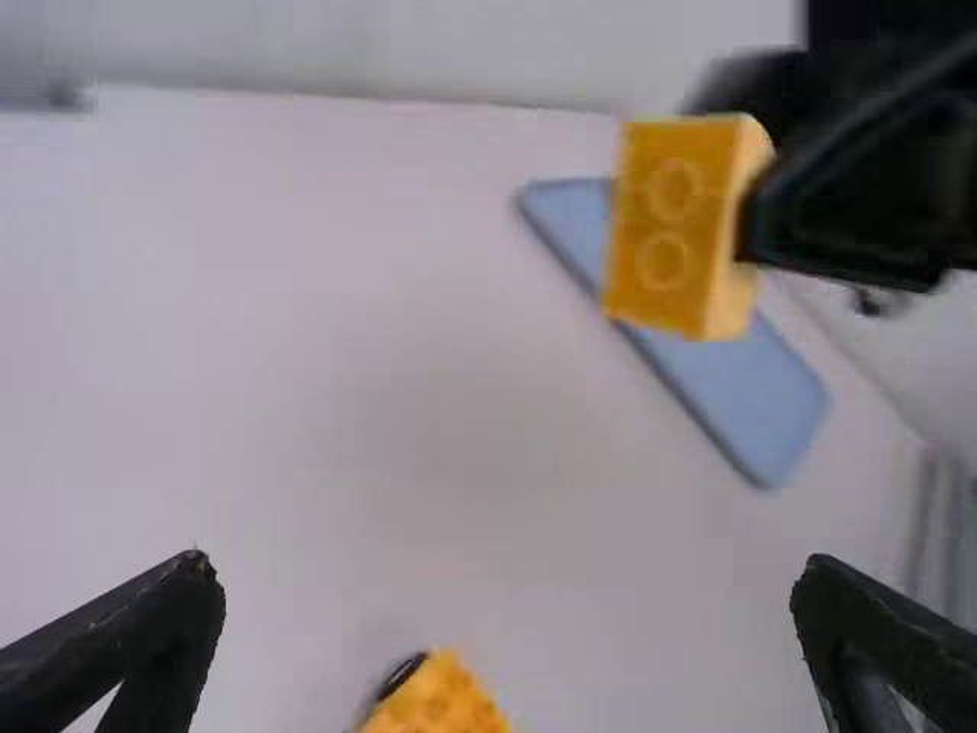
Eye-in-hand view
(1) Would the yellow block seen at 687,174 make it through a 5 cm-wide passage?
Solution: yes
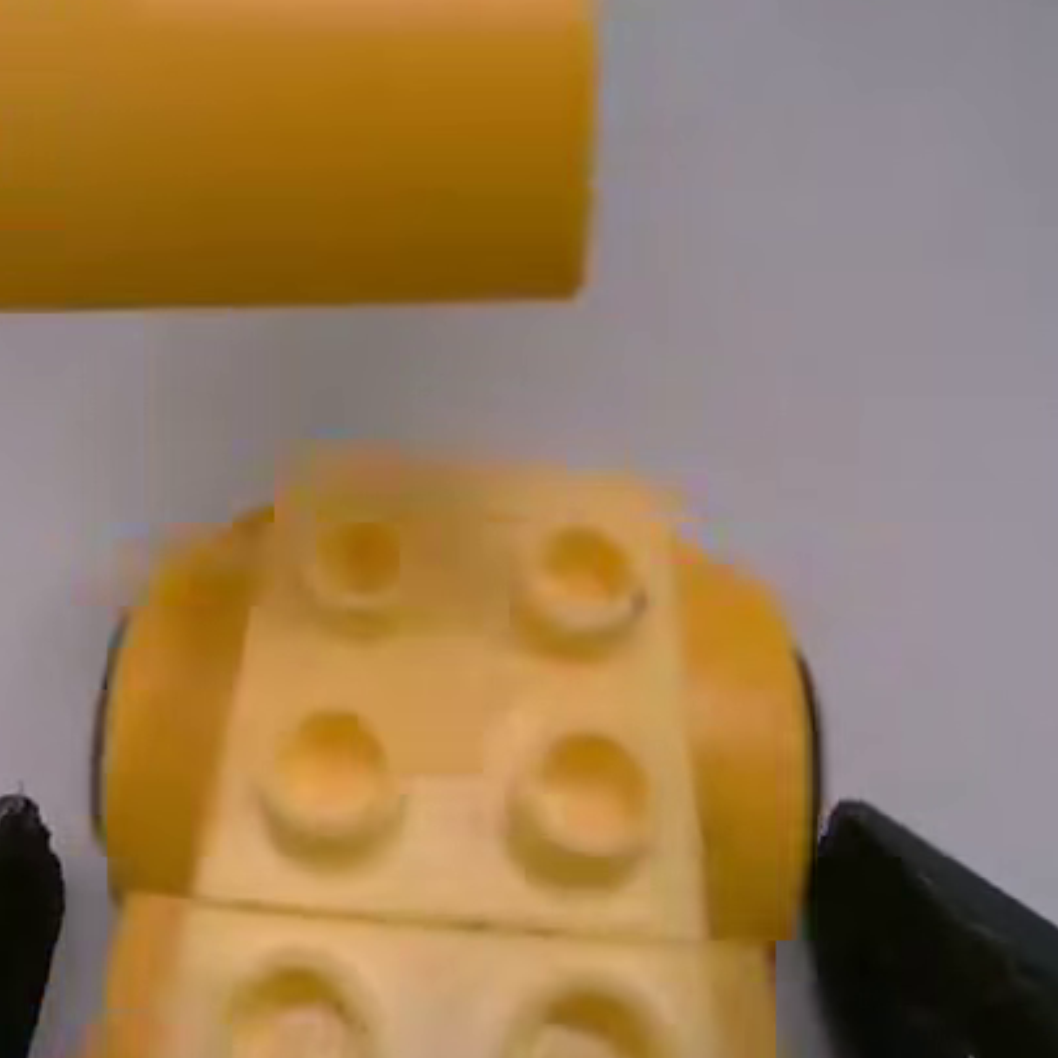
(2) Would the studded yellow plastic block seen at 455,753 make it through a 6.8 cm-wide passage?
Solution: yes
